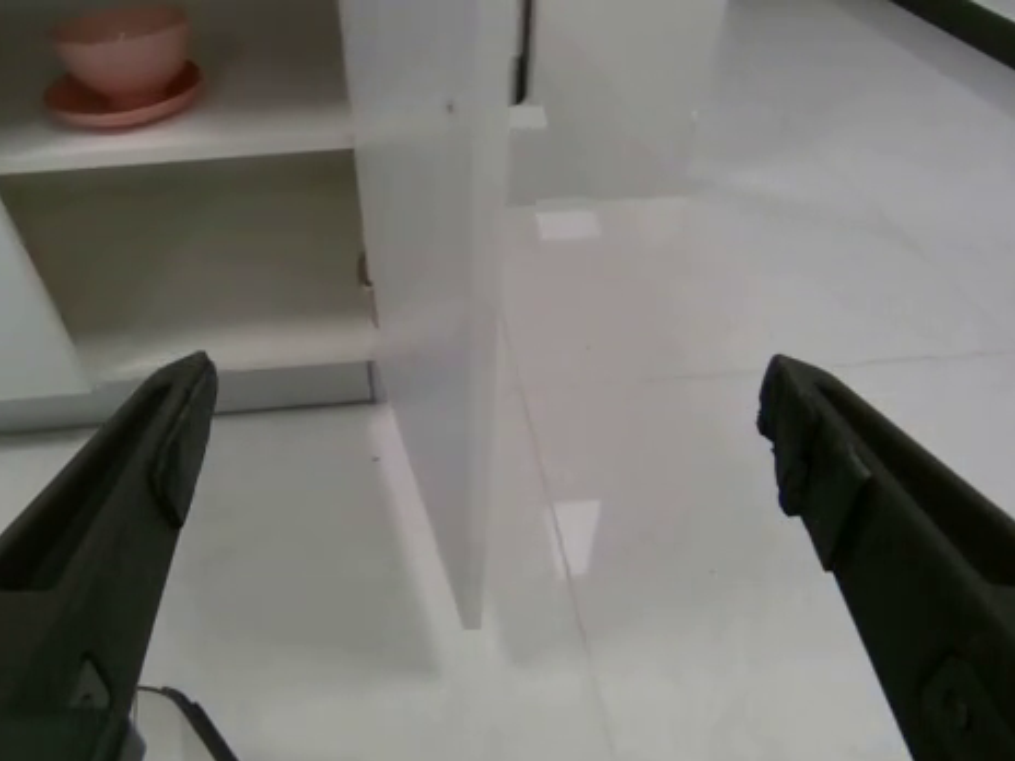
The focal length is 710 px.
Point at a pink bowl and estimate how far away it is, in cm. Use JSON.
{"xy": [123, 44], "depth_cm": 69.0}
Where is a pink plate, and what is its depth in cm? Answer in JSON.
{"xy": [79, 106], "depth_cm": 73.1}
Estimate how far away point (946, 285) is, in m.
1.105
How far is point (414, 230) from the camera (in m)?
0.486
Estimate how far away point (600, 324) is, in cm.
106.4
